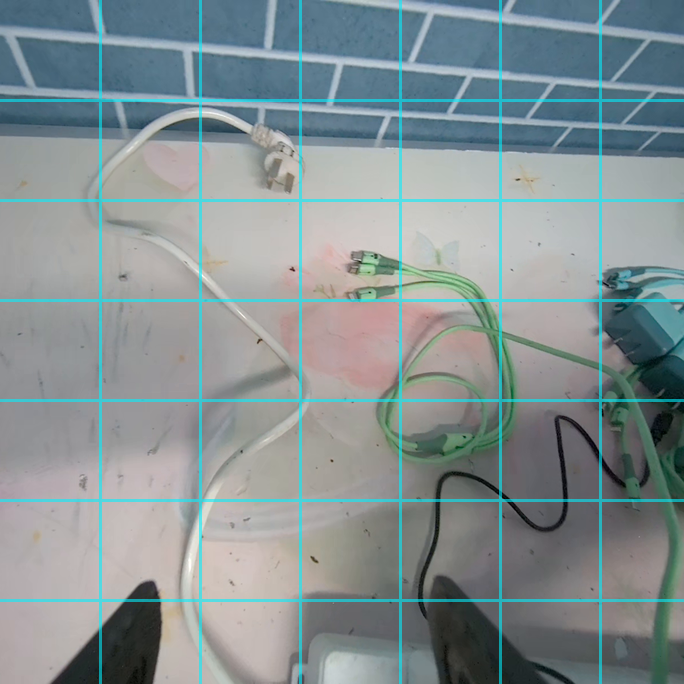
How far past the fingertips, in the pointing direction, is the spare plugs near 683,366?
203 millimetres.
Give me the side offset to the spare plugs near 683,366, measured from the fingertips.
307 millimetres to the right.
